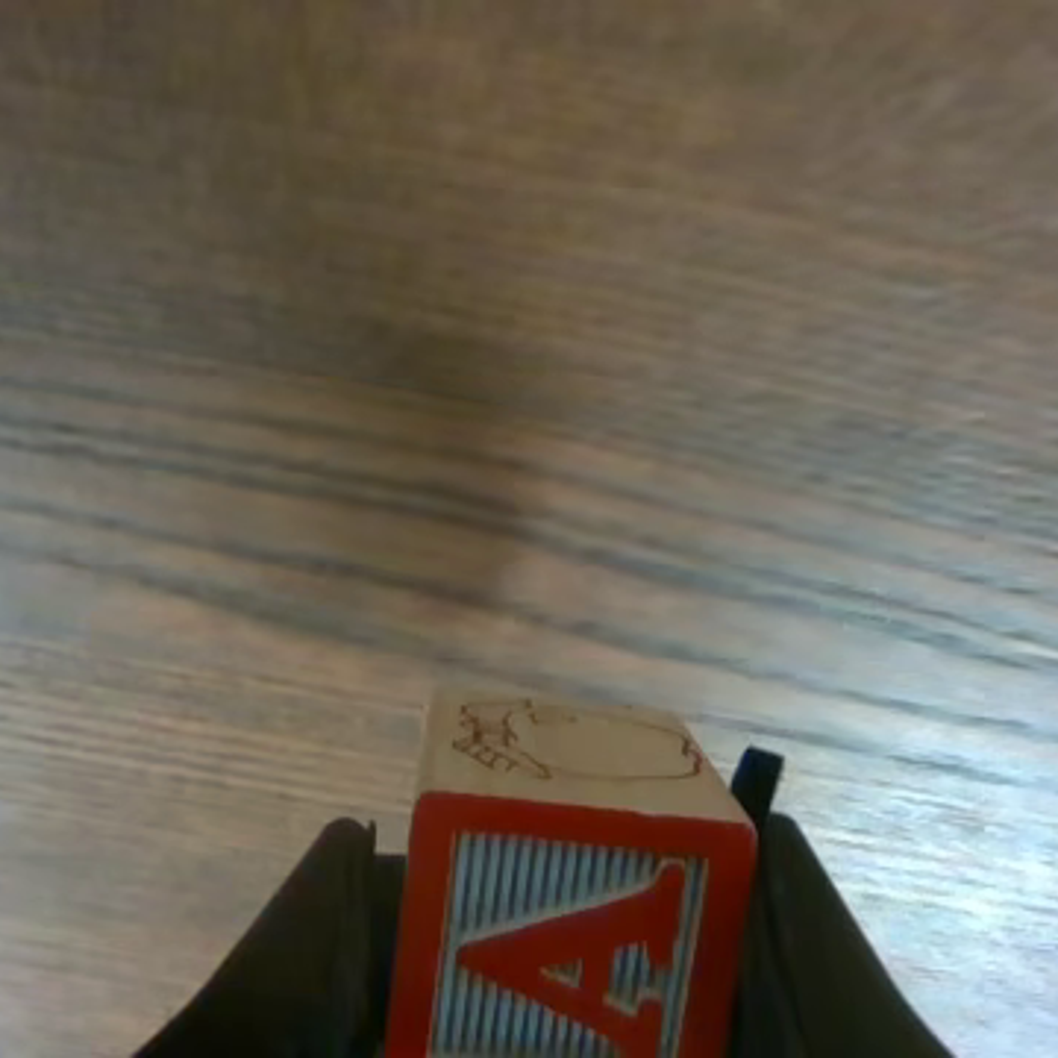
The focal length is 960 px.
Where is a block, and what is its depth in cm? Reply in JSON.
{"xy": [583, 833], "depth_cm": 7.5}
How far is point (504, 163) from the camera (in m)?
0.12
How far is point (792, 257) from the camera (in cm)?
12.0
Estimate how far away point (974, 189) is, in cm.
11.7
